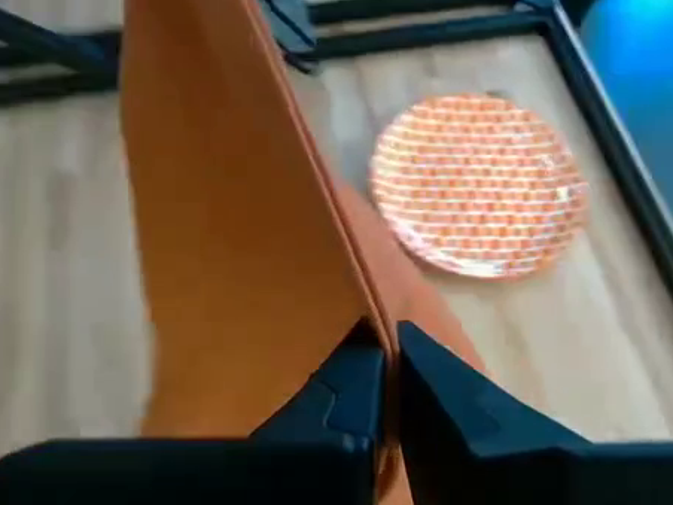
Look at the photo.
dist point [535, 167] to point [612, 292] (millimetres)	148
spatial distance point [46, 326] to point [82, 21] (millimetres)	370
farther item, point [535, 167] vs point [556, 413]	point [535, 167]
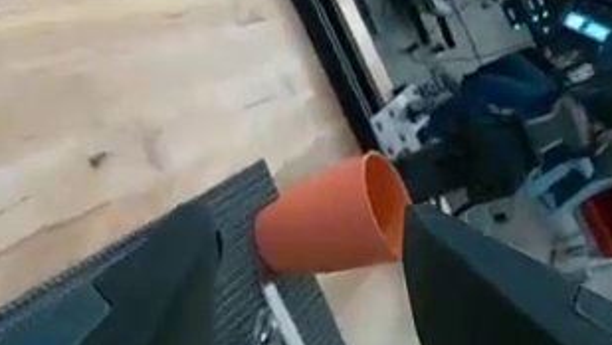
dist point [395, 36] to point [466, 123] (millimetres)	2857
spatial distance point [359, 86] to point [129, 167] (millimetres)	373
farther item, point [117, 320] vs point [395, 36]	point [395, 36]
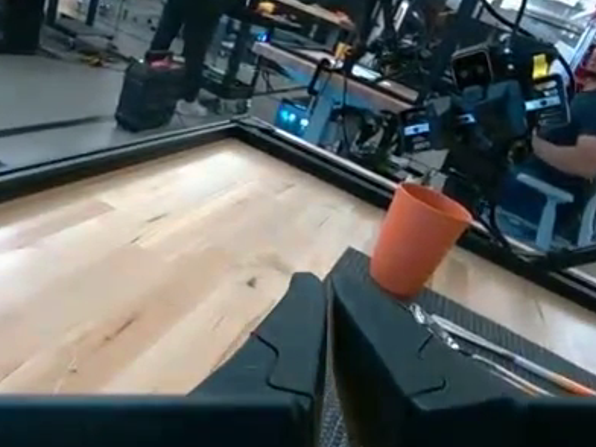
dist point [107, 102] to point [25, 85] (millimetres)	500
spatial distance point [38, 303] to point [537, 323] (millimetres)	535
farther item, point [537, 323] vs point [107, 102]	point [107, 102]
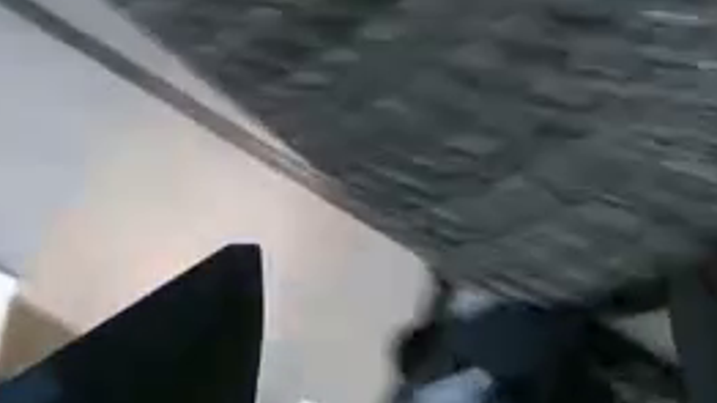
dist point [483, 396] to point [195, 333] (millimetres)	216
spatial distance point [649, 198] to point [231, 272] (millimetres)	90
farther item, point [483, 396] vs point [195, 333]	point [483, 396]
